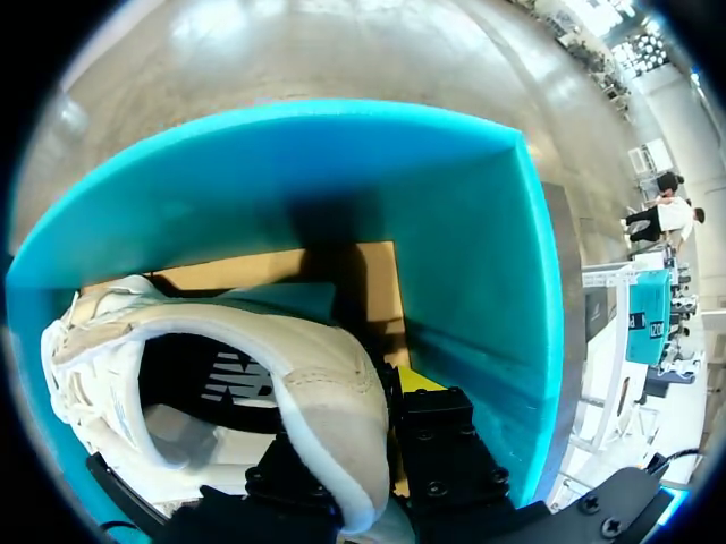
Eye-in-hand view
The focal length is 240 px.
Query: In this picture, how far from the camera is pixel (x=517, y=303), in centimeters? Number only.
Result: 7.4
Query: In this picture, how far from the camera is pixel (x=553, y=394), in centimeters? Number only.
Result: 6.1
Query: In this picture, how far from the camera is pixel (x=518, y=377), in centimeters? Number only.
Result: 7.4
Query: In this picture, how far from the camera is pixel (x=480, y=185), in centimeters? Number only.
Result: 8.0
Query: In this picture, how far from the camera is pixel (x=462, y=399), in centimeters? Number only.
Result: 7.9
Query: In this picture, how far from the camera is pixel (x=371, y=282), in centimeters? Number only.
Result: 18.4
